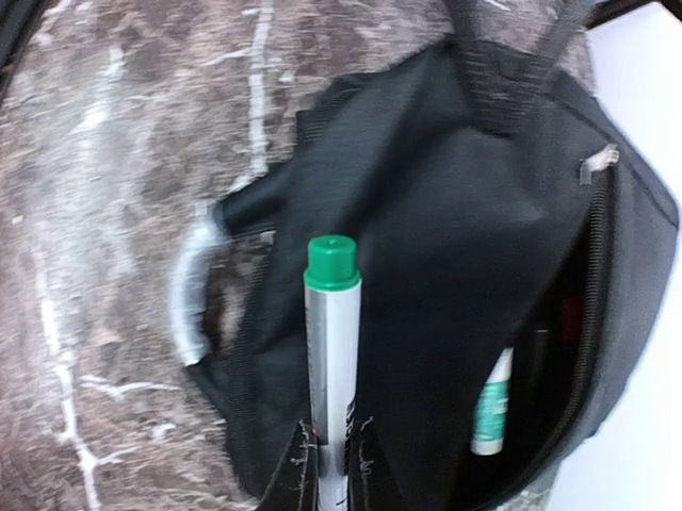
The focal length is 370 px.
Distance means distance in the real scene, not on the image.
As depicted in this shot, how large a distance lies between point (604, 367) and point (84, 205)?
1.053 feet

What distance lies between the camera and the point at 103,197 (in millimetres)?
217

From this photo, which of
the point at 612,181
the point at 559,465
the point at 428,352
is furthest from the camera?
the point at 559,465

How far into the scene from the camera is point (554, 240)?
14.3cm

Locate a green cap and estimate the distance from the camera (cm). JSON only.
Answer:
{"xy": [333, 263], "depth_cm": 6.4}

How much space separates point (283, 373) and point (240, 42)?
0.818ft

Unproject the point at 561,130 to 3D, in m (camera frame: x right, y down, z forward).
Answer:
(0.096, -0.052, 0.125)

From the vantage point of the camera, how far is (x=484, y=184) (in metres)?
0.13

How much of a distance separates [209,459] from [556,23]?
1.062 feet

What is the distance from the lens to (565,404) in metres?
0.15

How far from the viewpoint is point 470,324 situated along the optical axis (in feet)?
0.56

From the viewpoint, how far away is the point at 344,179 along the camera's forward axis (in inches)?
4.85

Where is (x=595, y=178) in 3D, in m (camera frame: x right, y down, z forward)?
(0.118, -0.035, 0.132)

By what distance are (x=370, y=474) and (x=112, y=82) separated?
286mm

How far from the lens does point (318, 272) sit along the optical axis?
65mm

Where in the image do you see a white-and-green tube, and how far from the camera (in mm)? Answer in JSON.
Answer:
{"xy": [492, 405], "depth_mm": 192}

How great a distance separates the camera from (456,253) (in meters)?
0.15

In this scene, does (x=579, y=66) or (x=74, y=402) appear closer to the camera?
(x=74, y=402)

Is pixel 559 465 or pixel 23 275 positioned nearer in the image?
pixel 23 275
